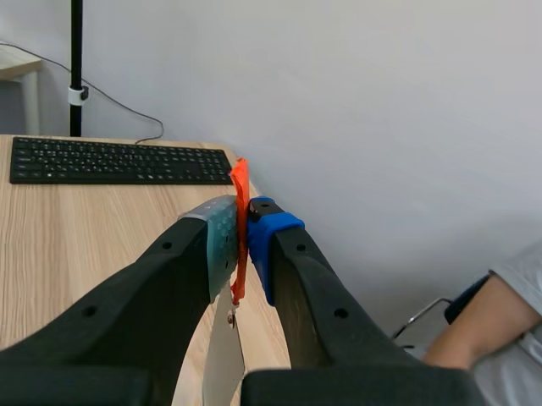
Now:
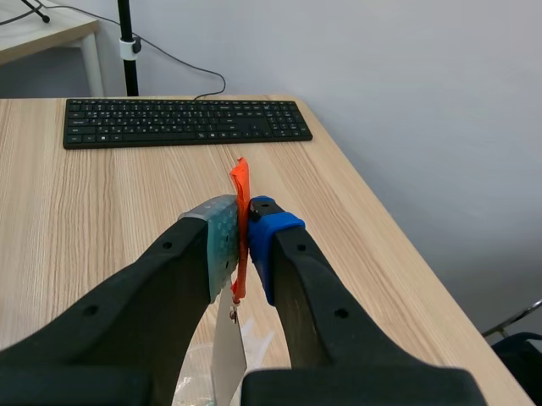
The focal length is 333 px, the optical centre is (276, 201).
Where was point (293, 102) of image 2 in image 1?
[222, 151]
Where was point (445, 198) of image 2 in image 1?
[345, 235]
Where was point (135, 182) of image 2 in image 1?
[79, 216]
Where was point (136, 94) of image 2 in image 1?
[79, 136]
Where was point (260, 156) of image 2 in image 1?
[192, 197]
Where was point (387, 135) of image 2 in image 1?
[299, 182]
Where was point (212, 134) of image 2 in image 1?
[151, 176]
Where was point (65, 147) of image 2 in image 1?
[11, 182]
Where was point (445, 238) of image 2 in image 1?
[346, 269]
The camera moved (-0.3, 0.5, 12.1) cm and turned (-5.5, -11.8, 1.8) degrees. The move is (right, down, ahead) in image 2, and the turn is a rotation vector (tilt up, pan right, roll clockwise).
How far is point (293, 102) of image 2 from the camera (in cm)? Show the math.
Match in image 1: (222, 151)
Lens distortion: small
Without the rotation = (222, 151) rotated by (5.5, 11.8, -1.8) degrees = (289, 119)
Disparity in y = 119 - 102 = 17 px
Pixels from centre = 119 - 201 = -82 px
Depth = (focal length × move down - pixels from centre × move ahead) / disparity = (333 × 0.5 - (-82) × 12.1) / 17 = (166.5 - (-992.2)) / 17 = 1158.7 / 17 = 68.2 cm
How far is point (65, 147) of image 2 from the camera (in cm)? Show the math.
Match in image 1: (11, 182)
Lens distortion: small
Without the rotation = (11, 182) rotated by (5.5, 11.8, -1.8) degrees = (106, 160)
Disparity in x = 106 - 65 = 41 px
Pixels from centre = 106 - 276 = -170 px
Depth = (focal length × move right - pixels from centre × move ahead) / disparity = (333 × (-0.3) - (-170) × 12.1) / 41 = (-99.9 - (-2057)) / 41 = 1957.1 / 41 = 47.7 cm
